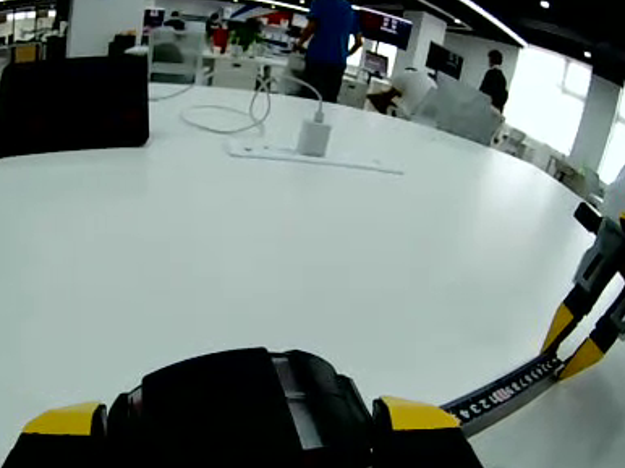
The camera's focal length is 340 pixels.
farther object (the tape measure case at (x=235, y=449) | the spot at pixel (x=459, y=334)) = The spot at pixel (x=459, y=334).
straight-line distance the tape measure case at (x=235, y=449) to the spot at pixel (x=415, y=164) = 0.66 m.
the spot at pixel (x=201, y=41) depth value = 2.49 m.
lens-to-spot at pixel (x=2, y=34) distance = 3.26 m.
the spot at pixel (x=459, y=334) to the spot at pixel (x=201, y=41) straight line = 3.00 m.
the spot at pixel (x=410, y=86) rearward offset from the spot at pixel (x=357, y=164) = 1.89 m.
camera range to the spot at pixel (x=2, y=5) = 3.09 m.
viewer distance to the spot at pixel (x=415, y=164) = 0.65 m.
